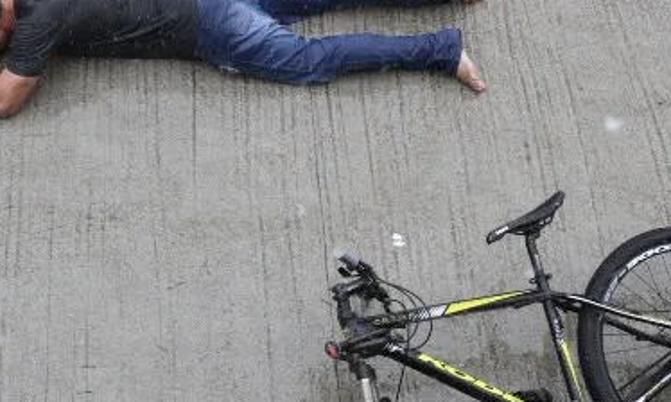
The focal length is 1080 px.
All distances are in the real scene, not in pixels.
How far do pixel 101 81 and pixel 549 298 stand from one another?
2.14 m

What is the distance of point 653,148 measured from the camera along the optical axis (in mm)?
4889

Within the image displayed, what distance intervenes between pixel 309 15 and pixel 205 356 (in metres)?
1.74

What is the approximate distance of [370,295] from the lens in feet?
12.9

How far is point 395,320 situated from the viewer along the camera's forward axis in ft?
12.6

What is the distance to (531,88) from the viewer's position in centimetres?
497

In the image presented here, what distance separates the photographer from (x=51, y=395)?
159 inches

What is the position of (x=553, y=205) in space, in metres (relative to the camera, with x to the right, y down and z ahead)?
(0.80, 0.02, 4.05)

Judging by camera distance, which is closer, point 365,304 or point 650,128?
point 365,304

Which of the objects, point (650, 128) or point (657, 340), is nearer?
point (657, 340)

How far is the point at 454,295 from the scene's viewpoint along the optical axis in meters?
4.43

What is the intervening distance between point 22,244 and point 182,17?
1.19 meters

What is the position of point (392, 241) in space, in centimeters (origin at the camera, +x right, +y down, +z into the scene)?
(23, 17, 452)

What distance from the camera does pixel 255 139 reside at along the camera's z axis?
468cm

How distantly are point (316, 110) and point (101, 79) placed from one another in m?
0.96

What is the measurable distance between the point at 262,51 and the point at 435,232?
1075 mm

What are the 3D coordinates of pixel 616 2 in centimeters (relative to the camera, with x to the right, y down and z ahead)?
(131, -93, 526)

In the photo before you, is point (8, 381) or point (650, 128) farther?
point (650, 128)

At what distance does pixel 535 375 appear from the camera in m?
4.30

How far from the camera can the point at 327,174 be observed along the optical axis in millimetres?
4634

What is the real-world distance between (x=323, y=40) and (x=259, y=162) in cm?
61
